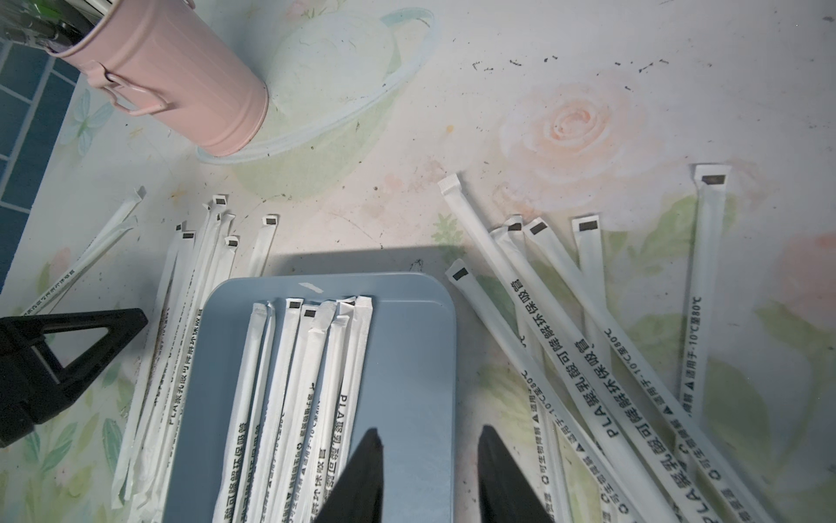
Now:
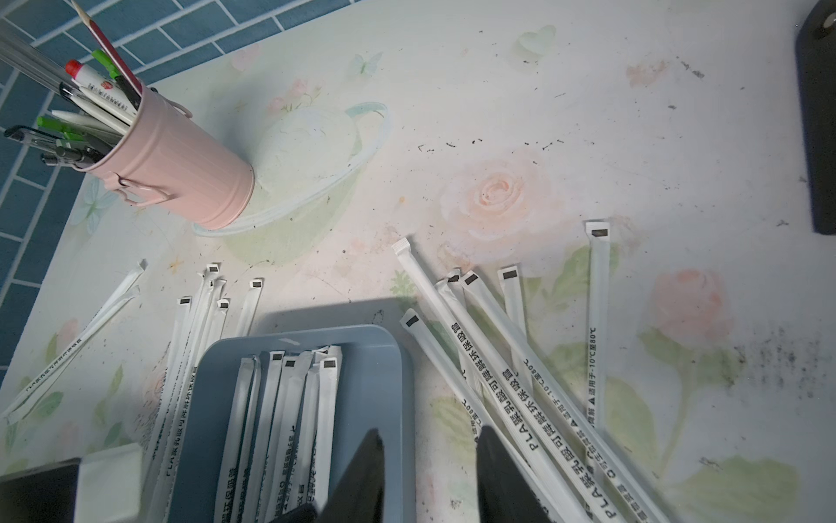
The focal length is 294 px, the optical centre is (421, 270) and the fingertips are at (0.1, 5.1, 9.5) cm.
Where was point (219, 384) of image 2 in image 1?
[227, 330]
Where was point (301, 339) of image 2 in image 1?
[325, 285]
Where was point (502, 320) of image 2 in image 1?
[578, 279]
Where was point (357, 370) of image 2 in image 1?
[390, 327]
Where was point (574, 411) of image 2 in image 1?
[668, 396]
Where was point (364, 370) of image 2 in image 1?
[398, 328]
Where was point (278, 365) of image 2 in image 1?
[296, 314]
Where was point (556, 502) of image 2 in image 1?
[638, 500]
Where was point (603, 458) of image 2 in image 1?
[705, 455]
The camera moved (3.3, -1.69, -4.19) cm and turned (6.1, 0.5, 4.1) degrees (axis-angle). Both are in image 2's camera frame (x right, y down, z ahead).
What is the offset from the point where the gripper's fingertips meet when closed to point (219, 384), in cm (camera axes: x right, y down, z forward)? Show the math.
Same point in image 1: (227, 330)
Lens distortion: small
Corrected for the turn = (227, 330) rotated by (-6.1, -0.5, -4.1) degrees = (223, 378)
Parallax in y = 378 - 384 = -6 px, too small to triangulate
Depth ~ 26.7 cm
Right of the camera ~ -18.4 cm
Down from the camera ~ 9.6 cm
From the fingertips = (right, down, depth) - fingertips = (-18.4, 9.6, 26.7) - (0.1, 5.1, 9.5) = (-18.5, 4.5, 17.2) cm
If I closed now, would that point be between the fingertips? no
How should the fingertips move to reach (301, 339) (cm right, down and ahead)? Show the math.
Same point in image 1: (325, 285)
Lens distortion: small
Corrected for the turn = (325, 285) rotated by (-6.1, -0.5, -4.1) degrees = (323, 324)
Parallax in x = 323 - 301 = 22 px
Pixels from centre = 323 - 421 = -98 px
Depth = (focal length * move right - pixels from centre * move ahead) / parallax = (294 * 3.3 - (-98) * (-4.19)) / 22 = (970.2 - 410.62) / 22 = 559.58 / 22 = 25.4 cm
Right of the camera ~ -10.4 cm
Down from the camera ~ 5.6 cm
From the fingertips = (right, down, depth) - fingertips = (-10.4, 5.6, 25.4) - (0.1, 5.1, 9.5) = (-10.5, 0.5, 15.9) cm
If I closed now, would that point be between the fingertips? no
